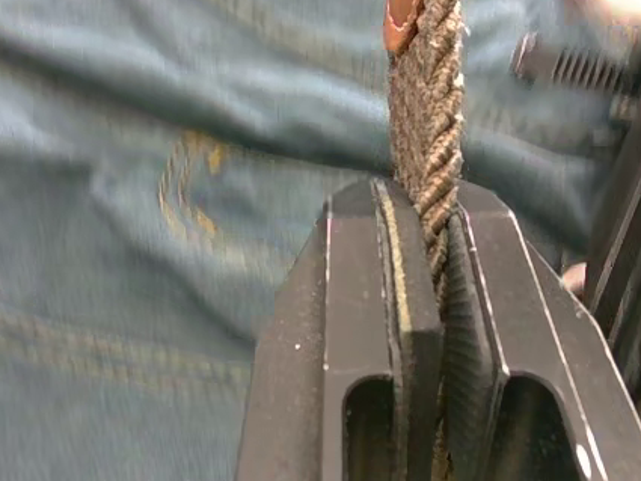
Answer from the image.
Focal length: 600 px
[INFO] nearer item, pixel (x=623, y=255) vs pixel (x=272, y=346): pixel (x=272, y=346)
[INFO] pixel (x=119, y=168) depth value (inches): 8.3
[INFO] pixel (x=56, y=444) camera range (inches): 7.2
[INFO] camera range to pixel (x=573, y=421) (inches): 2.2
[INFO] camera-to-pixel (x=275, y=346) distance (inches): 2.5
